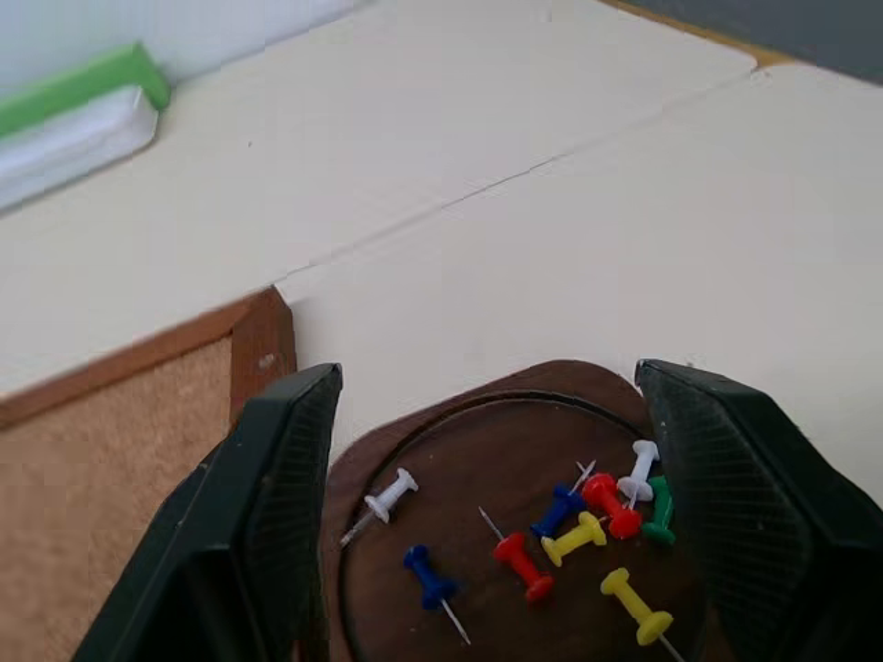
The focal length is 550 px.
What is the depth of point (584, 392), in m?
0.152
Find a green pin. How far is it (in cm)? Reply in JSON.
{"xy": [657, 530], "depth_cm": 12.0}
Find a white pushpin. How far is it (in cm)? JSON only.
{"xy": [384, 502], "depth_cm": 14.3}
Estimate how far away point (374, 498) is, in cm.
14.5
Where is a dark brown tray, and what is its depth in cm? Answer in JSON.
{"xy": [498, 455], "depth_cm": 14.8}
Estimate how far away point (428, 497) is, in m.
0.145
